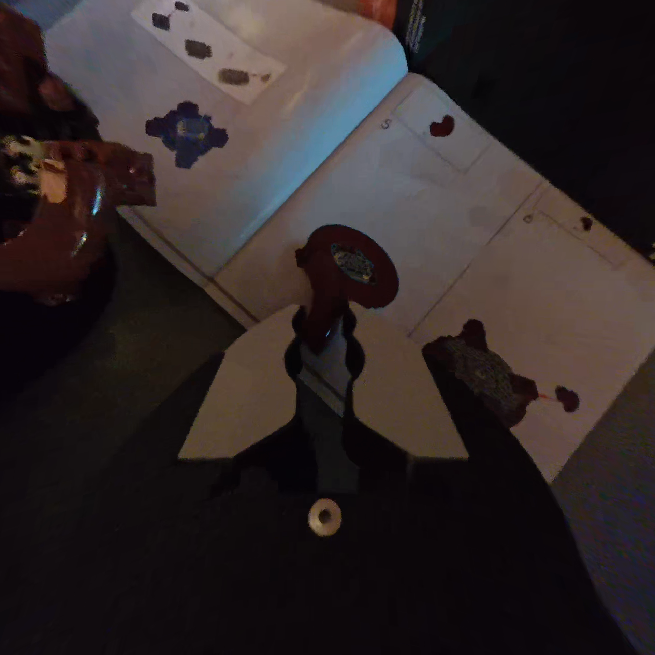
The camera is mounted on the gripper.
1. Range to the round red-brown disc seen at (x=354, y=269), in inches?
5.9
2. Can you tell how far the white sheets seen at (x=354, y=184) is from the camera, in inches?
6.1
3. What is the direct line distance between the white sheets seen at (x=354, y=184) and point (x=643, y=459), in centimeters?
20.1
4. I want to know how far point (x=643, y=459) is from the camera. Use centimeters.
13.4
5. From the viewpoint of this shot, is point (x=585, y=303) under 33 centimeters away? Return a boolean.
True
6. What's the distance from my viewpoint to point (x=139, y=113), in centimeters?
16.5
